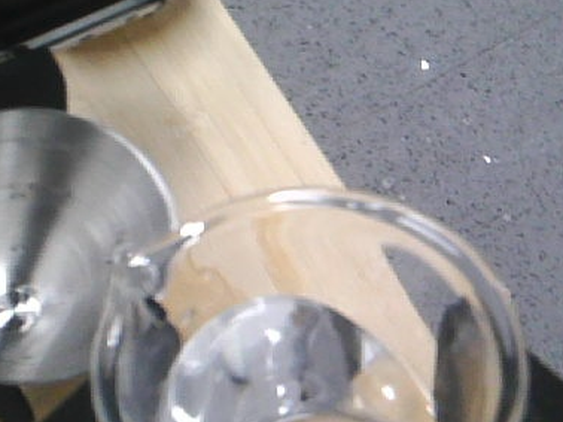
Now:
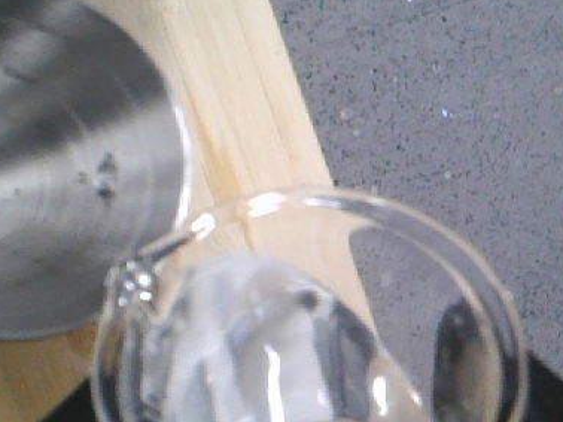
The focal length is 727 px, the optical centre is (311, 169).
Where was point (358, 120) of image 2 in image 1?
[401, 185]
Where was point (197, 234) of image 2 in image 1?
moved
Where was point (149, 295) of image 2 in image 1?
moved
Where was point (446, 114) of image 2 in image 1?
[489, 160]
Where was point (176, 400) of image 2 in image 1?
moved
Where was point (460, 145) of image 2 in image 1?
[513, 186]
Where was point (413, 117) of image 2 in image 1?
[456, 170]
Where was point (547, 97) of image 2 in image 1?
out of view
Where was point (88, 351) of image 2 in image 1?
out of view
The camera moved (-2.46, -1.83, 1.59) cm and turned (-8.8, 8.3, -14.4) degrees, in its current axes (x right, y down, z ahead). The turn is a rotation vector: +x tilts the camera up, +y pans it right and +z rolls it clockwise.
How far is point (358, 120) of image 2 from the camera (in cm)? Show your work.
Match in image 1: (401, 185)
Lens distortion: small
Without the rotation = (401, 185) rotated by (8.8, -8.3, 14.4) degrees = (304, 83)
Disparity in x = 304 - 358 = -54 px
Pixels from centre = 304 - 311 = -7 px
Depth = (focal length * move right - pixels from centre * move ahead) / disparity = (727 * (-2.46) - (-7) * 1.59) / (-54) = (-1788.42 - (-11.13)) / (-54) = -1777.29 / (-54) = 32.9 cm
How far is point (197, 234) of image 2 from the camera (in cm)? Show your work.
Match in image 1: it moved, so can't triangulate
Depth ≈ 10.9 cm
